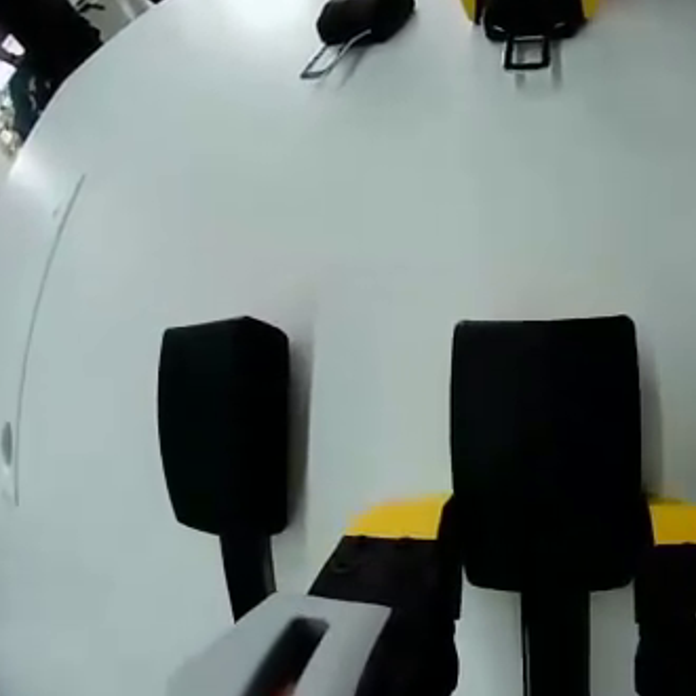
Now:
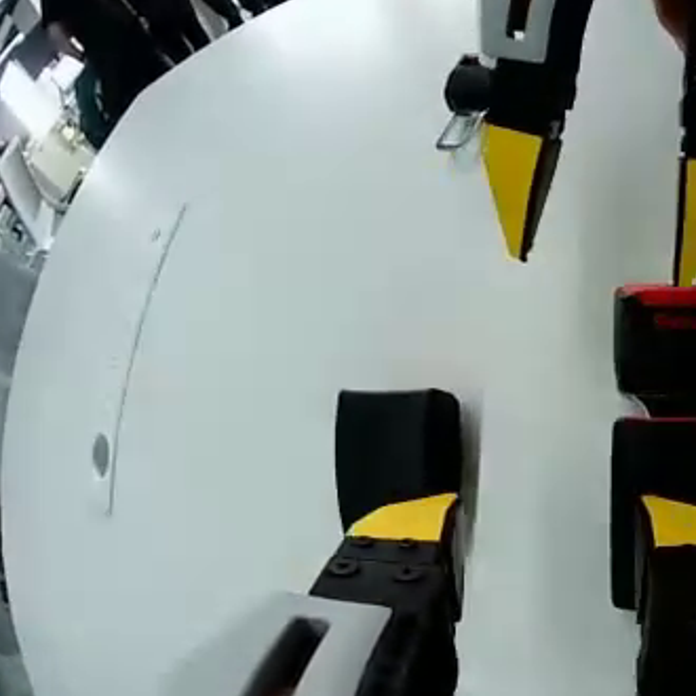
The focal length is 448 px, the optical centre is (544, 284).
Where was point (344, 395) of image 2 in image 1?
[170, 333]
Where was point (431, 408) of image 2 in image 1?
[241, 340]
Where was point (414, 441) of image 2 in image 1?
[224, 375]
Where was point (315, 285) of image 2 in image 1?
[178, 231]
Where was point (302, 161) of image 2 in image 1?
[187, 113]
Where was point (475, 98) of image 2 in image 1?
[349, 23]
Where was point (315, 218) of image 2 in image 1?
[187, 165]
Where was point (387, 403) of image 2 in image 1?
[203, 337]
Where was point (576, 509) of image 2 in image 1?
[419, 470]
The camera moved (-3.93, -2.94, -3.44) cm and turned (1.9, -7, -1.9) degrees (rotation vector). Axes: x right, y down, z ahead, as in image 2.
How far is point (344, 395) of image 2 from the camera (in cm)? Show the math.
Same point in image 1: (170, 333)
Lens distortion: too large to triangulate
Depth ≈ 17.3 cm
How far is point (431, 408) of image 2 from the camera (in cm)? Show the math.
Same point in image 1: (241, 340)
Lens distortion: too large to triangulate
Depth ≈ 16.8 cm
